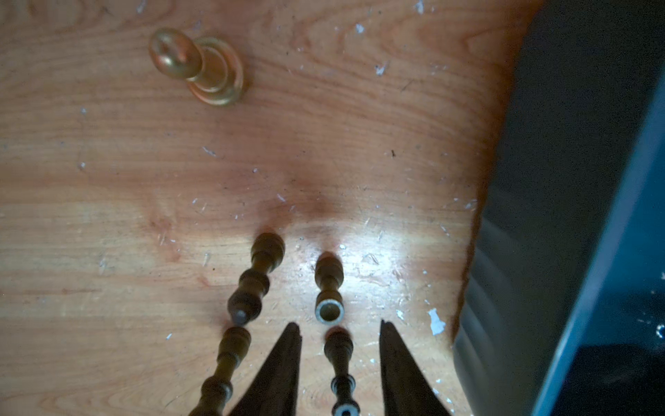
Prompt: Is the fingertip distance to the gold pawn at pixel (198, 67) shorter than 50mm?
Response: nope

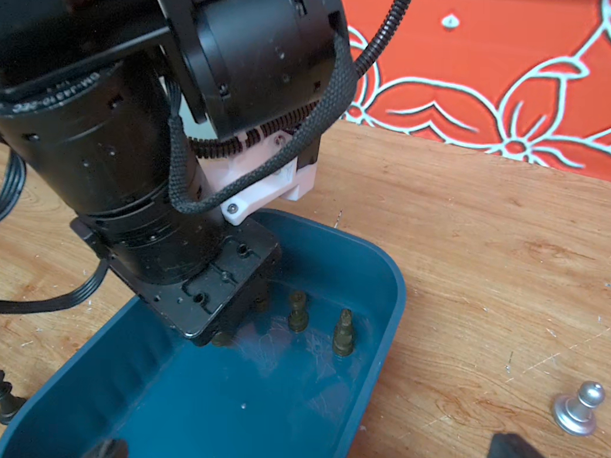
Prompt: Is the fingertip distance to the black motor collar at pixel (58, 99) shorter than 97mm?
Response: nope

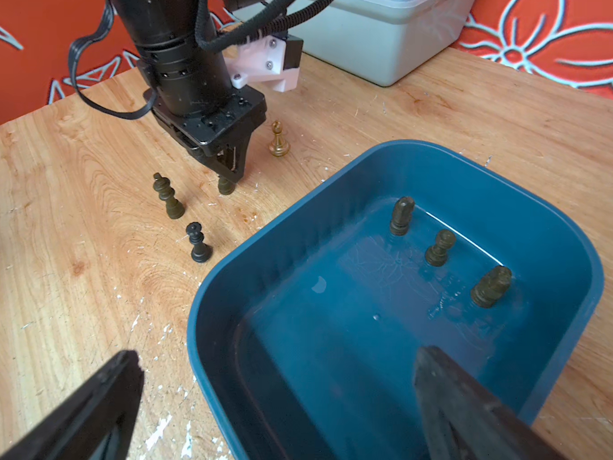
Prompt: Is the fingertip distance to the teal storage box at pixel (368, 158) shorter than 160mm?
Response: nope

